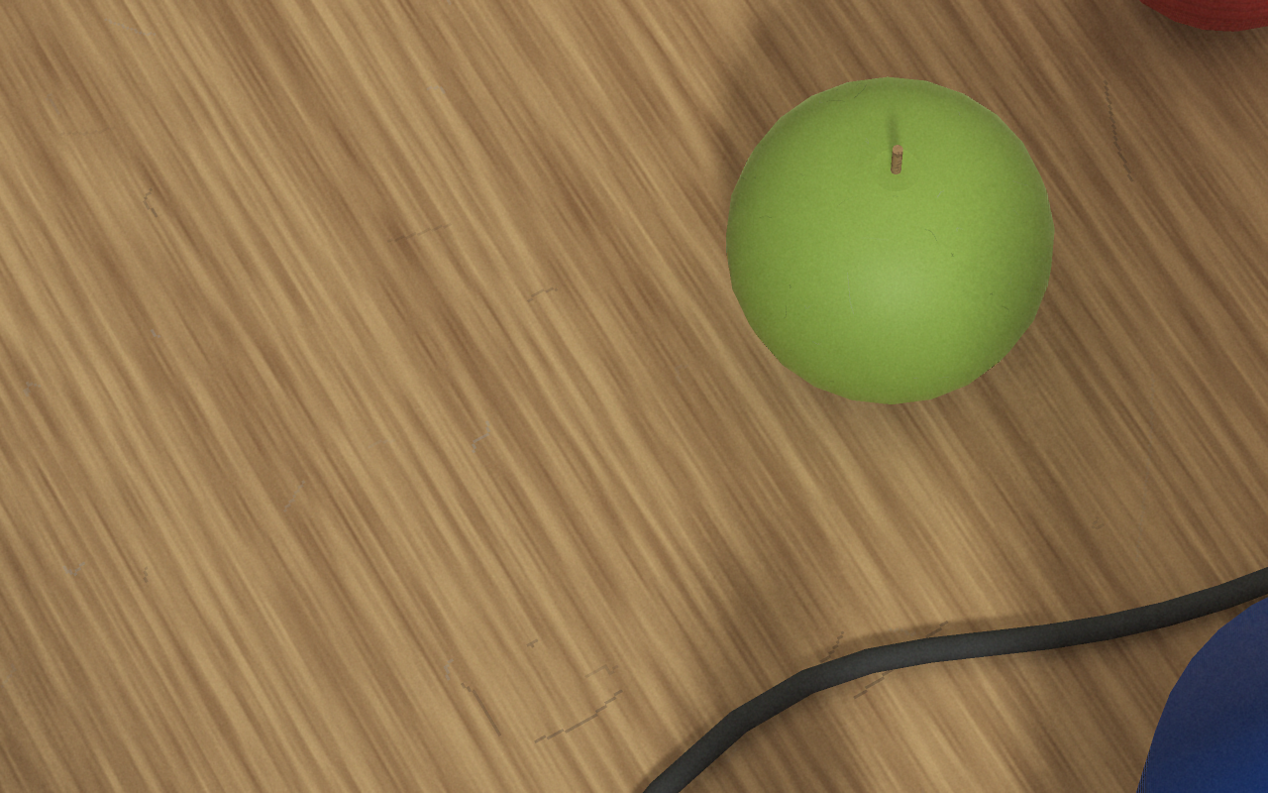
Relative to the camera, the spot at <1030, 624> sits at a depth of 939 millimetres.
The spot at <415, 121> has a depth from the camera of 1000 millimetres.
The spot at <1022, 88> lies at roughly 1001 millimetres from the camera.
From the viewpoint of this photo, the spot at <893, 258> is 904 millimetres away.
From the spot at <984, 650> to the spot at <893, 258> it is 101 millimetres.
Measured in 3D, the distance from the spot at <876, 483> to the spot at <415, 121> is 156 millimetres.
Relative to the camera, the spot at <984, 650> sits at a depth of 931 millimetres.
